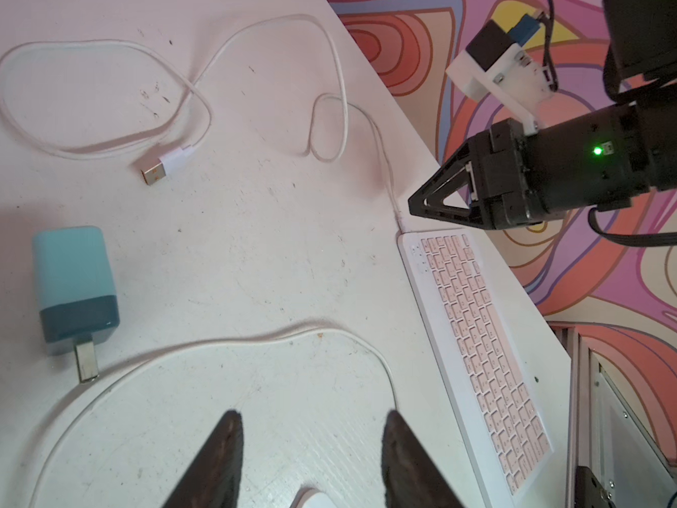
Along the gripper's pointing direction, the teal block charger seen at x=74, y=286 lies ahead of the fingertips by 5 centimetres.
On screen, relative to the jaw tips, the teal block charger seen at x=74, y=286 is higher.
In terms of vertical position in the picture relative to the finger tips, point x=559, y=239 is further up.
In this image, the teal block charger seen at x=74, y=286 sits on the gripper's left.
